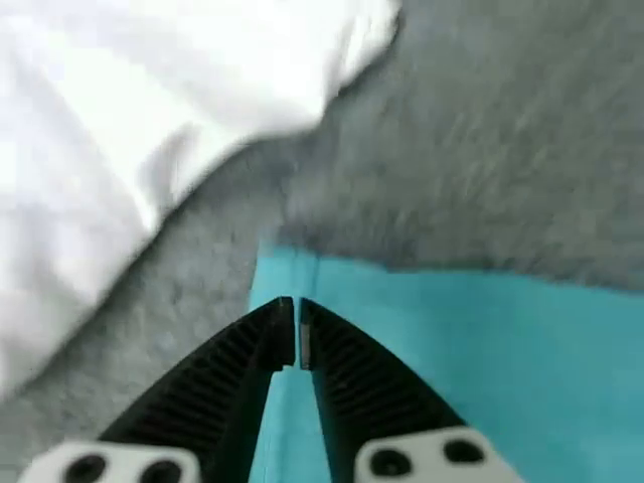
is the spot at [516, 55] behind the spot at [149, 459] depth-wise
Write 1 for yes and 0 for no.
1
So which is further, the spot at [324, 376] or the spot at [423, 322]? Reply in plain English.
The spot at [423, 322] is farther.
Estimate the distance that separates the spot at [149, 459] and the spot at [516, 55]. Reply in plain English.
About 13.2 centimetres, straight-line.
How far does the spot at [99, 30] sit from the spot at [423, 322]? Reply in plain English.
Looks like 12.1 centimetres.
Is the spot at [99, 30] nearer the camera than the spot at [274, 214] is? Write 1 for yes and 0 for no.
1
